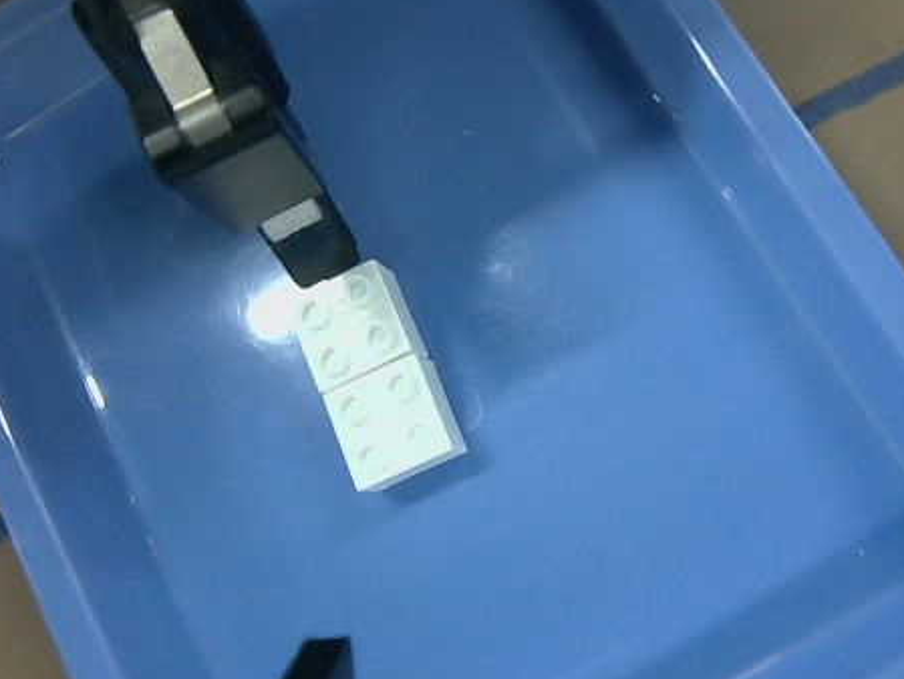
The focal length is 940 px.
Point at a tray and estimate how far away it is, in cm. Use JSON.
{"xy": [741, 470], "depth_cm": 28.6}
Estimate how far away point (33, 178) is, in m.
0.34
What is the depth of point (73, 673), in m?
0.27
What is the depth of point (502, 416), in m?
0.30
